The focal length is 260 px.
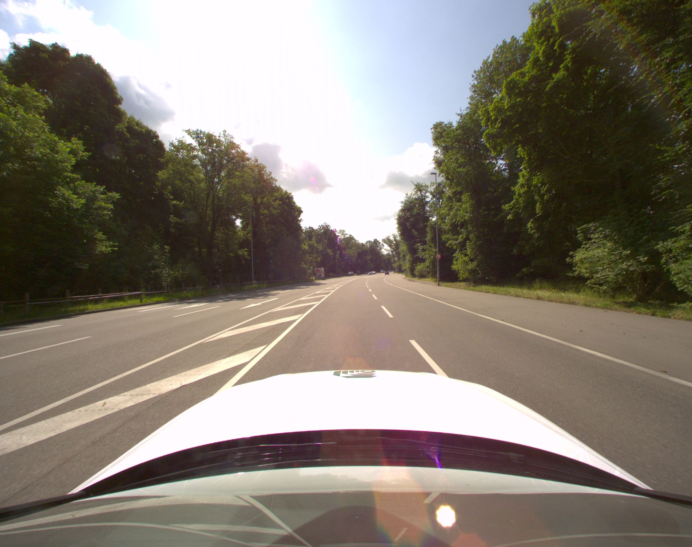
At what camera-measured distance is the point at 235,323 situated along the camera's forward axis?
26.2 ft

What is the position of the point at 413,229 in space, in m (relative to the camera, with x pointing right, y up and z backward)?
(11.32, 7.64, -46.57)

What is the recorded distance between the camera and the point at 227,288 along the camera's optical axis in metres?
22.7

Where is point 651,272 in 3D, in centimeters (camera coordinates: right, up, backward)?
(1101, 0, -949)

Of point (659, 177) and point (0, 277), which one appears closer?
point (659, 177)

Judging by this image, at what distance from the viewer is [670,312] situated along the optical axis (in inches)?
308

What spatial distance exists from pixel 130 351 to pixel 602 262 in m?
14.4

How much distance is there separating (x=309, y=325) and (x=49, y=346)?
5.79 metres

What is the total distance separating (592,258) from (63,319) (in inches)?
853

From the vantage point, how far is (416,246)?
48417 mm

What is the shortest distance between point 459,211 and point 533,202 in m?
9.40

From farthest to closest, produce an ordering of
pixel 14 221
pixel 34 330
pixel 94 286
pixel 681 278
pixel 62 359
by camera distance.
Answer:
pixel 94 286 > pixel 14 221 > pixel 34 330 > pixel 681 278 > pixel 62 359

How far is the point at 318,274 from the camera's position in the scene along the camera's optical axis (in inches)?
2080

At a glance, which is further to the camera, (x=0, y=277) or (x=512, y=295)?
(x=0, y=277)

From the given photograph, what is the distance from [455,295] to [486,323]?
340 inches

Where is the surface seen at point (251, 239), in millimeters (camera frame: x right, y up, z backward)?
(-12730, 4114, -33063)

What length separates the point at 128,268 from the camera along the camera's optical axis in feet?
67.6

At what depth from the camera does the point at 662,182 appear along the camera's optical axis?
671cm

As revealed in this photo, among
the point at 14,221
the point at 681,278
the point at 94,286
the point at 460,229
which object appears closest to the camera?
the point at 681,278

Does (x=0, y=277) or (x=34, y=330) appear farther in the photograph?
(x=0, y=277)

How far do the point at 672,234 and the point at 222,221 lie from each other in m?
32.5

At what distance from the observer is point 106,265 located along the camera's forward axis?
1812cm

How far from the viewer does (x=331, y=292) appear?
20.3 m
